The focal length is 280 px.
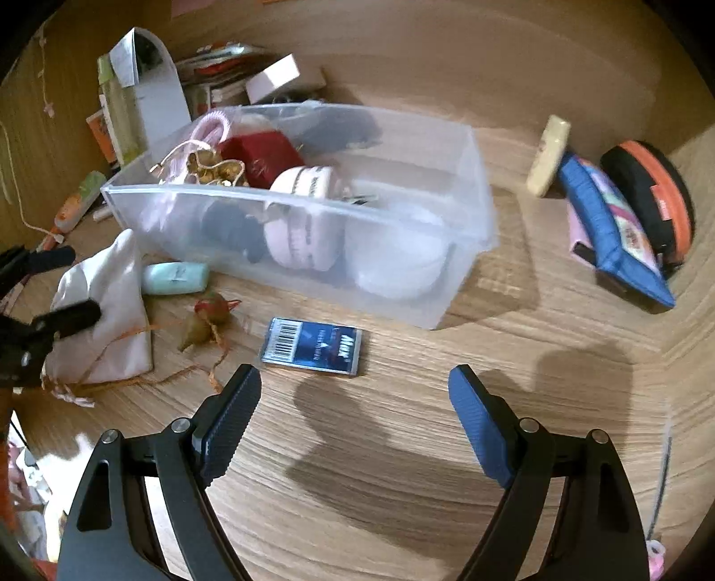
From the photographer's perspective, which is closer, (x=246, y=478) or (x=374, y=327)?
(x=246, y=478)

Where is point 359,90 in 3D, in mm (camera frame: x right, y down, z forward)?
(7, -261, 279)

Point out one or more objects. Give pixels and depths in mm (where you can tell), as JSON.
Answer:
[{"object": "clear bin", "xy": [474, 179]}, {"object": "tabletop", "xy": [401, 447], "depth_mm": 116}, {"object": "blue card pack", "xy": [313, 346], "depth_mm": 141}]

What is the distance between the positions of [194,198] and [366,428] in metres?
0.15

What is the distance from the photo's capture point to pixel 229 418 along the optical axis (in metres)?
0.08

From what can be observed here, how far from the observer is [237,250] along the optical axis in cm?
15.0

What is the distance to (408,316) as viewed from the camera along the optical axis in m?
0.15

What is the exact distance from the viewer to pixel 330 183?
0.14 meters

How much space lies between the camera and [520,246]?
205 millimetres

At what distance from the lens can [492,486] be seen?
0.10m

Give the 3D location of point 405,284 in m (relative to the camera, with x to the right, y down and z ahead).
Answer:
(0.024, -0.006, 0.130)

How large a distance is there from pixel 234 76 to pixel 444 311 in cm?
32.7

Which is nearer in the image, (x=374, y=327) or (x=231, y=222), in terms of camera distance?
(x=231, y=222)

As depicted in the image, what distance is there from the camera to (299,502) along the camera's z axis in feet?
0.32

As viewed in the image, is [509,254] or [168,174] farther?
[509,254]

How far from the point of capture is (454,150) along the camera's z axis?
7.96 inches

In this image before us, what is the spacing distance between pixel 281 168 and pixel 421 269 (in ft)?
0.43

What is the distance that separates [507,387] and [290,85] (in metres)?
0.34
